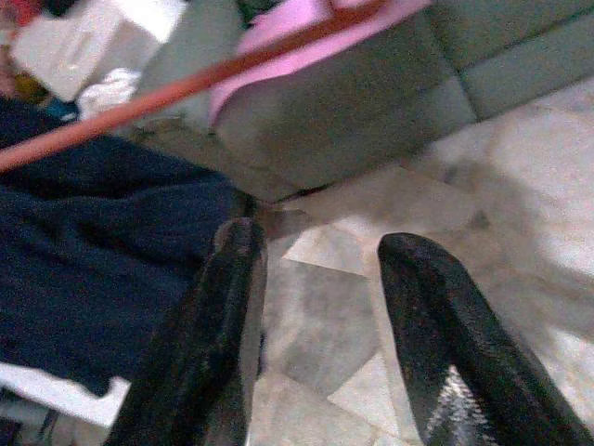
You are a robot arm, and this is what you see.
Q: Give me the depth of the spot at pixel (493,159). Tell me briefly.
A: Looks like 871 mm.
Q: the depth at the spot at pixel (244,118)? Tell me briefly.
A: It's 873 mm away.
Q: Which is the far one, the spot at pixel (282,296) or the spot at pixel (507,215)? Tell me briefly.
A: Probably the spot at pixel (282,296).
Q: Estimate depth: the spot at pixel (317,244). Tell me briefly.
A: Looks like 1067 mm.
Q: the depth at the spot at pixel (466,306)? Tell me briefly.
A: I'd estimate 62 mm.
Q: Please determine how far apart the spot at pixel (493,159) and the spot at pixel (244,118) are. Tell me briefly.
A: That's roughly 588 mm.
Q: How much distance separates the camera from the spot at pixel (342,284)? Tell me briefly.
A: Somewhere near 946 mm.
